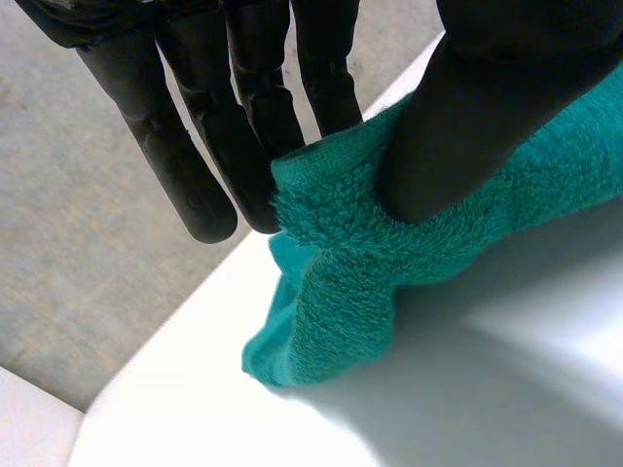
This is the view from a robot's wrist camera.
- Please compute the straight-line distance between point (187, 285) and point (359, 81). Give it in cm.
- Best guess: 49.9 cm.
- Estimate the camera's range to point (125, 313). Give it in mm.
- 649 mm.
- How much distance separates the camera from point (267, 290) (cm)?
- That's 47.7 cm.
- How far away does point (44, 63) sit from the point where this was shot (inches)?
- Roughly 21.8 in from the viewpoint.
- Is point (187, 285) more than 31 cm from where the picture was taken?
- Yes
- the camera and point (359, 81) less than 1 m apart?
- Yes
